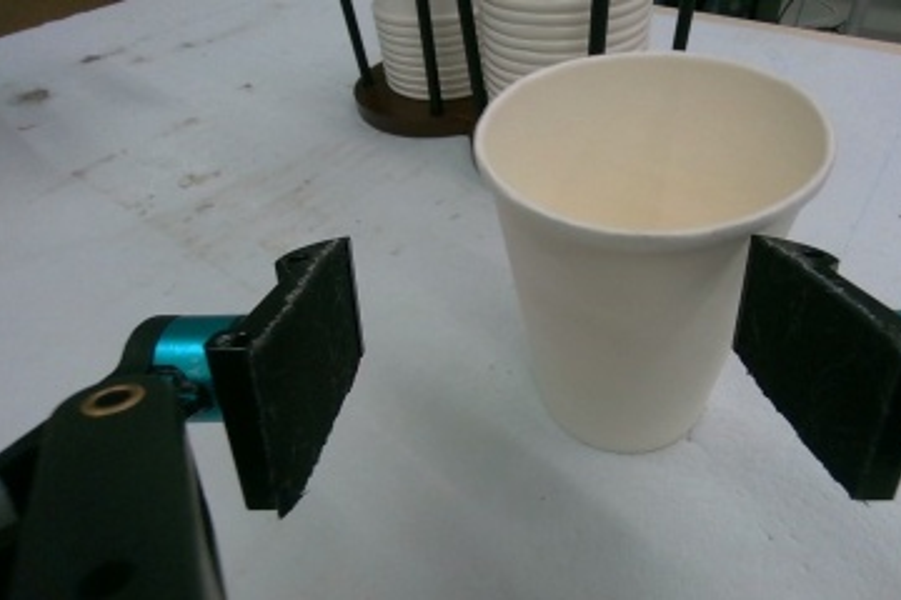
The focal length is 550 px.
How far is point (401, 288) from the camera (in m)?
0.216
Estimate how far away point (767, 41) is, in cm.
36.2
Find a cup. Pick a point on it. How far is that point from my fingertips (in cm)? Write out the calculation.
Where the fingertips would meet: pixel (548, 331), depth ≈ 11.2 cm
Cup: pixel (654, 156), depth ≈ 14.6 cm
Forward = object depth - fingertip depth = 14.6 - 11.2 = 3.4 cm
Right of the fingertips ≈ 3.1 cm
Down from the fingertips ≈ -4.5 cm
Total distance = √(forward² + right² + down²) = √(3.4² + 3.1² + (-4.5)²) = 6.4 cm
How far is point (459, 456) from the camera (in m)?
0.163
